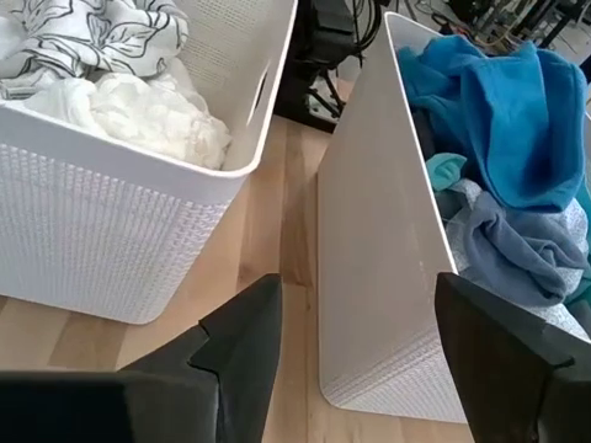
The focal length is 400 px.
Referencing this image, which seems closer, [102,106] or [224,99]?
[102,106]

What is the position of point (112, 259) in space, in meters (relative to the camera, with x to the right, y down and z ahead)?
(-0.114, 0.023, 0.254)

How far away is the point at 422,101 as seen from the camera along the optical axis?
0.39 m

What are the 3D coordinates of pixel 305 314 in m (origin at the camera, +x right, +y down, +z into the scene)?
(0.011, 0.097, 0.418)

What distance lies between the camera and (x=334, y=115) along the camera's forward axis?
653 mm

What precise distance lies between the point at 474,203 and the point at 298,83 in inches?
15.68

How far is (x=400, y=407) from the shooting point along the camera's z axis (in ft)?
1.17

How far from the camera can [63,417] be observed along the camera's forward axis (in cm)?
3.6

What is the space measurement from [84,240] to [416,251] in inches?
8.00

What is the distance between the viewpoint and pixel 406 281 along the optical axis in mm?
262

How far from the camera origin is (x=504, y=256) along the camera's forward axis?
0.960ft

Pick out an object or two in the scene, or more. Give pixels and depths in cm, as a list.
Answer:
- dull grey-blue garment (515, 240): 28.4 cm
- white clothes (129, 105): 27.8 cm
- bright blue soft garment (521, 111): 33.5 cm

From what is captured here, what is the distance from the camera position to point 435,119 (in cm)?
37.8

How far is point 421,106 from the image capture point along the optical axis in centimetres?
38.8

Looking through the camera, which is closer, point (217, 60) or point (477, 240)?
point (477, 240)

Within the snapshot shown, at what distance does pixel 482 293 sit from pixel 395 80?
0.959ft

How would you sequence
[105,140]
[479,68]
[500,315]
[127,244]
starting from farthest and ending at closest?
[479,68] → [127,244] → [105,140] → [500,315]
